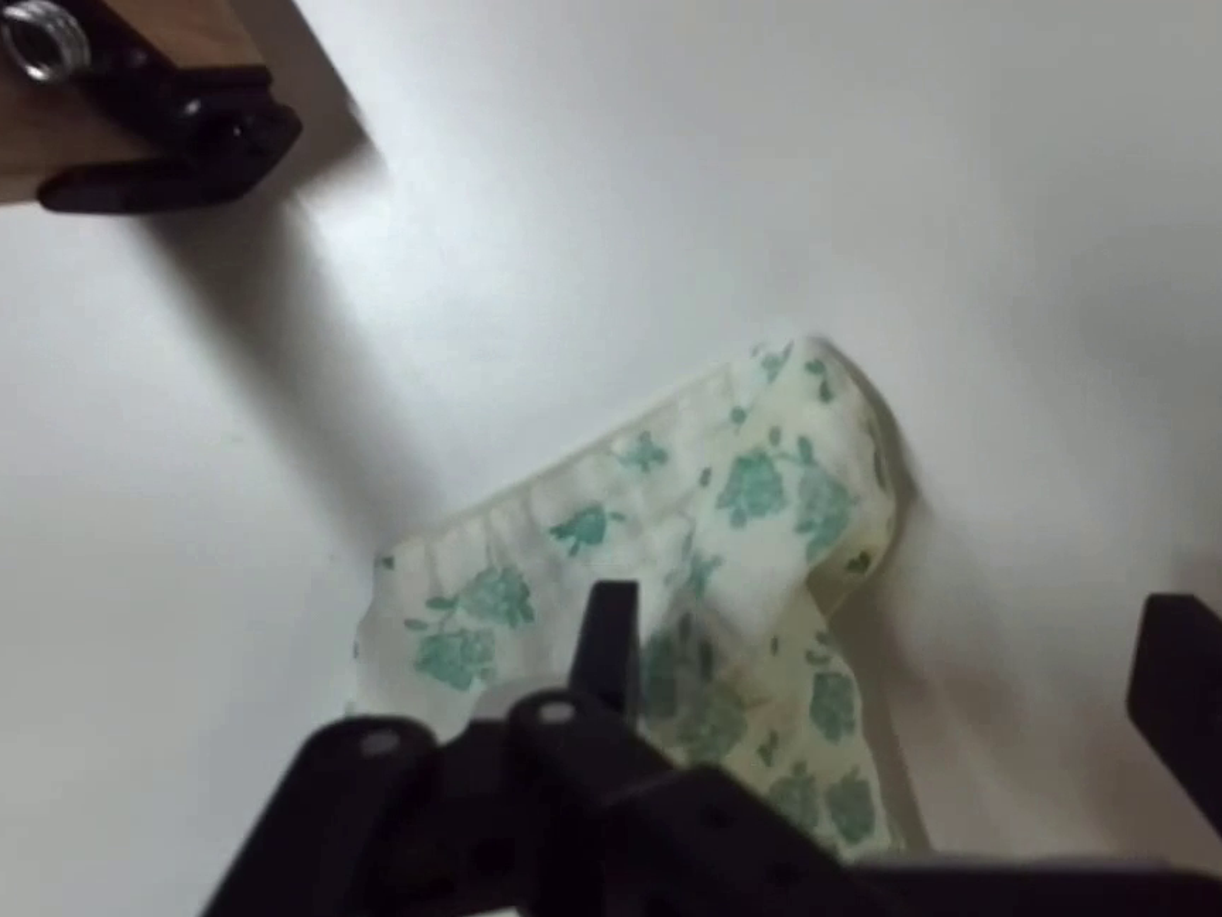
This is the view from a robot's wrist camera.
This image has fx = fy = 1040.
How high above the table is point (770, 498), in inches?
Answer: 1.3
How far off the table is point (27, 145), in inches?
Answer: 1.8
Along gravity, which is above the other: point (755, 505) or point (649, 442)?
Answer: point (755, 505)
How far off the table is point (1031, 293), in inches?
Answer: 0.0
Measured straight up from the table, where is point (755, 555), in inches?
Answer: 1.5
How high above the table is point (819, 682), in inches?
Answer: 1.1
